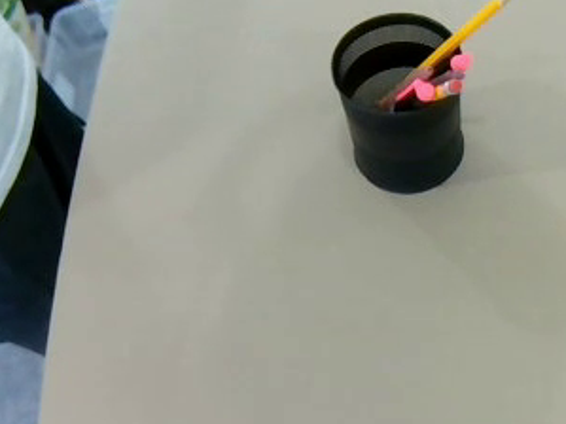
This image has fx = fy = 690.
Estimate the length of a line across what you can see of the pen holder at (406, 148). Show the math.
True span ~ 12.5 cm
Opposite edges: (385, 16), (411, 192)
Span in the image = sqrt((411 - 385)**2 + (192 - 16)**2) = 178 px
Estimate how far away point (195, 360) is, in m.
0.473
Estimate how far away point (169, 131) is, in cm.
54.9
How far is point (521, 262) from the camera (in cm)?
46.0
